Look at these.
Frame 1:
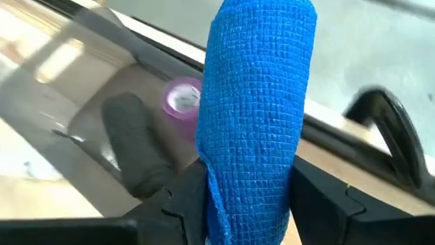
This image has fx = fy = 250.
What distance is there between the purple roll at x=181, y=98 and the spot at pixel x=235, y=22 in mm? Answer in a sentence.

That's roughly 139 millimetres.

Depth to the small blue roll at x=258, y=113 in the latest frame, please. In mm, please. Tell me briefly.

About 90 millimetres.

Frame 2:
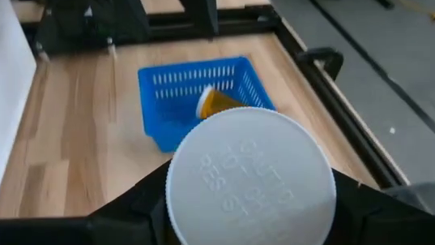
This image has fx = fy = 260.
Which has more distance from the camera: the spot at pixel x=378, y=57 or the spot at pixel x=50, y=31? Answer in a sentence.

The spot at pixel x=378, y=57, it's more distant.

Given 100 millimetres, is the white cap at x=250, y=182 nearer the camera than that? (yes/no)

Yes

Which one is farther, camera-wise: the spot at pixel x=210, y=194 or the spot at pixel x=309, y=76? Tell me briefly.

Probably the spot at pixel x=309, y=76.

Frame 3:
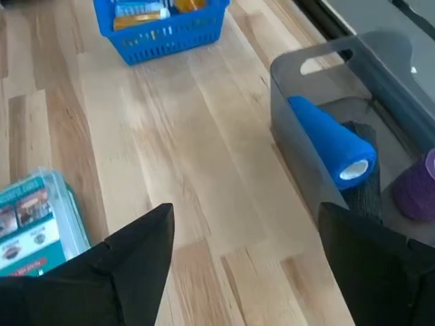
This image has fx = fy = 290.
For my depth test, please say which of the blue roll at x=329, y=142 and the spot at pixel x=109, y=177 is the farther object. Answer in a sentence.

I'd go with the spot at pixel x=109, y=177.

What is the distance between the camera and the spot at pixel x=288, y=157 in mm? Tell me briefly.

Depth: 288 millimetres.

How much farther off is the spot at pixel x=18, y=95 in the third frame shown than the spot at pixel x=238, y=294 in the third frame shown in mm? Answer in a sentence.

The gap is 127 millimetres.

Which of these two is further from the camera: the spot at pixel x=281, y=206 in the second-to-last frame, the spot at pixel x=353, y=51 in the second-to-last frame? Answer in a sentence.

The spot at pixel x=353, y=51 in the second-to-last frame is the farther one.

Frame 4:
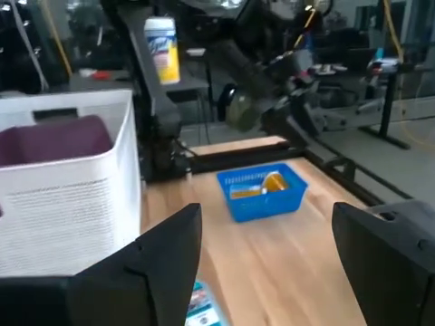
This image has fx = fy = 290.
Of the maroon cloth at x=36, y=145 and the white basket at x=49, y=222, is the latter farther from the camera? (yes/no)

No

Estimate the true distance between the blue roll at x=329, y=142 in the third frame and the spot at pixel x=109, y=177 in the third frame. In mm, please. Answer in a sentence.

It's about 215 millimetres.

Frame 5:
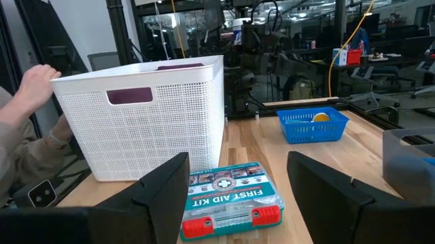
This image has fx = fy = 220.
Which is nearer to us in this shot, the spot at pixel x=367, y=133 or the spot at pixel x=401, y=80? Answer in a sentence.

The spot at pixel x=367, y=133 sits closer.

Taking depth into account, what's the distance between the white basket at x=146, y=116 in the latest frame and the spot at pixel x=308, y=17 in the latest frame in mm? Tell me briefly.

Approximately 4010 millimetres.

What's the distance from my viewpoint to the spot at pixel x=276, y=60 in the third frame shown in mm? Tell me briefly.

Somewhere near 261 millimetres.

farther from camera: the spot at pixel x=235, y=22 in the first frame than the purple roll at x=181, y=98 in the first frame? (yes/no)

No

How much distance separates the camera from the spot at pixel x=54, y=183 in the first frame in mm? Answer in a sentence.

The spot at pixel x=54, y=183 in the first frame sits about 275 millimetres away.

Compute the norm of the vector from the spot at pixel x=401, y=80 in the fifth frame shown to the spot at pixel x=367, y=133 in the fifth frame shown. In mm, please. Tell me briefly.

Close to 3933 millimetres.

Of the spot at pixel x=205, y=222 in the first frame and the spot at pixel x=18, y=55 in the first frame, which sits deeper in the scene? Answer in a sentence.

The spot at pixel x=18, y=55 in the first frame is deeper.

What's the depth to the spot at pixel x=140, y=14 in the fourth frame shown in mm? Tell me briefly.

Estimated at 627 millimetres.

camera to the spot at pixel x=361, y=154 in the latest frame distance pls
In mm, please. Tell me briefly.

Looks like 472 millimetres.

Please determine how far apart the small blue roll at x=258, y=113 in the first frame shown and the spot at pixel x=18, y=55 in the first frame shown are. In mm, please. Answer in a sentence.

I get 413 millimetres.

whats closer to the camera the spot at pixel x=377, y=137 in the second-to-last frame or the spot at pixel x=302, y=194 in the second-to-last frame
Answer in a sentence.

The spot at pixel x=302, y=194 in the second-to-last frame is closer to the camera.

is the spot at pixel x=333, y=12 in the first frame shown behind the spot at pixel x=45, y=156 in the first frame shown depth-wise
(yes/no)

Yes

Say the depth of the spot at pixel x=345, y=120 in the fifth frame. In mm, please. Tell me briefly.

Around 515 millimetres.

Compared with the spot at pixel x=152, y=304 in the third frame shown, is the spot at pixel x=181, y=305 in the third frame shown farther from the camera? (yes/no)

Yes

